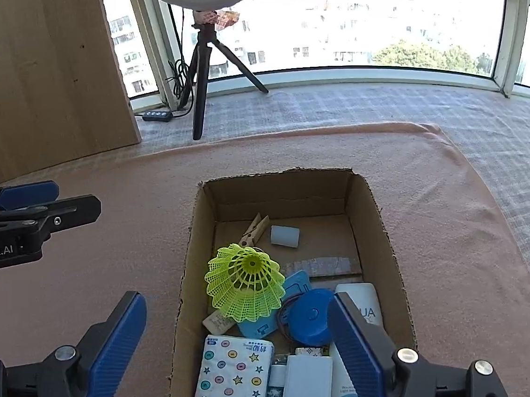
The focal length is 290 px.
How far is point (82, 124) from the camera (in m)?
0.463
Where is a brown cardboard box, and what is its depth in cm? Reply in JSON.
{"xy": [333, 209], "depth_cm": 31.0}
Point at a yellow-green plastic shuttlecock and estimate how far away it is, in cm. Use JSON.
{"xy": [245, 281], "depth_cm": 23.2}
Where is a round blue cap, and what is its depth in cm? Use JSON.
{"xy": [308, 315], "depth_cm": 22.2}
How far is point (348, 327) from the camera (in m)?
0.089
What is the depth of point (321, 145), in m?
0.405
